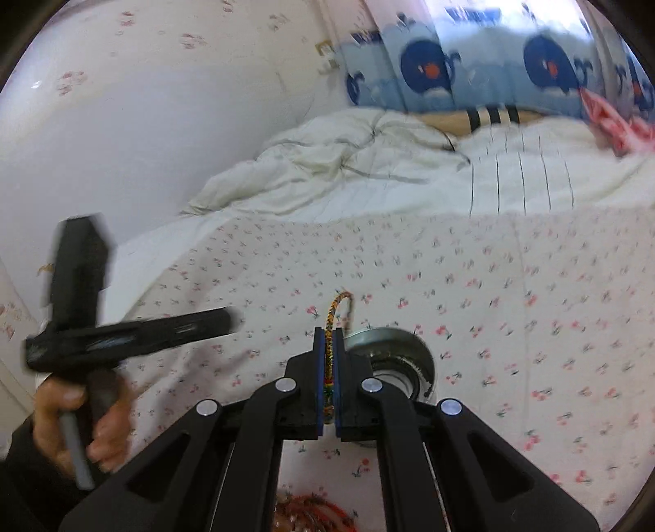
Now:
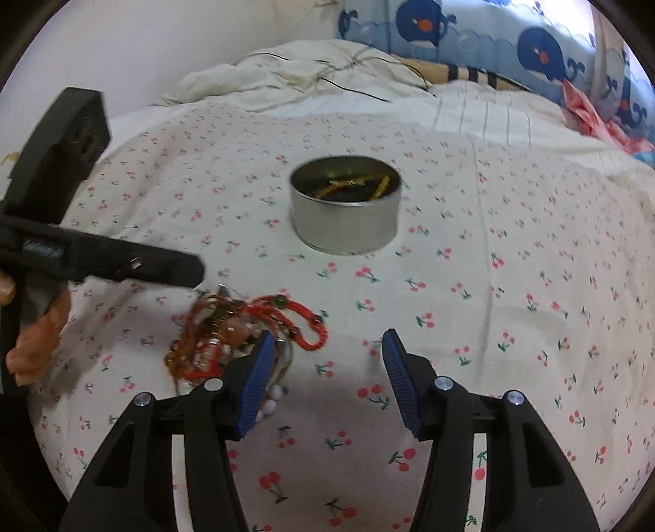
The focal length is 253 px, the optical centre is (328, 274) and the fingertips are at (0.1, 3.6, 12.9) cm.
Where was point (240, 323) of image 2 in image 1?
[284, 522]
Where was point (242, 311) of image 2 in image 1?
[286, 505]
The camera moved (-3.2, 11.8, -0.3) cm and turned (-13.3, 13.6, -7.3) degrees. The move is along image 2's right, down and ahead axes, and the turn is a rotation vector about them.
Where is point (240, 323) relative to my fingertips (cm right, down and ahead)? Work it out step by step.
Same point in image 1: (284, 522)
Lens distortion: too large to triangulate
Depth ≈ 14.5 cm
Right of the camera ≈ -5.3 cm
Down from the camera ≈ 3.0 cm
Offset = (right, down, depth) - fingertips = (-5.3, 3.0, 14.5) - (0.1, 3.6, 12.9) = (-5.4, -0.6, 1.6) cm
Between the fingers? no
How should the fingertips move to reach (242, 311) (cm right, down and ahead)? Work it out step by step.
Same point in image 1: (286, 505)
Lens distortion: too large to triangulate
Depth ≈ 15.6 cm
Right of the camera ≈ -5.6 cm
Down from the camera ≈ 2.4 cm
Offset = (right, down, depth) - fingertips = (-5.6, 2.4, 15.6) - (0.1, 3.6, 12.9) = (-5.7, -1.2, 2.7) cm
Between the fingers? no
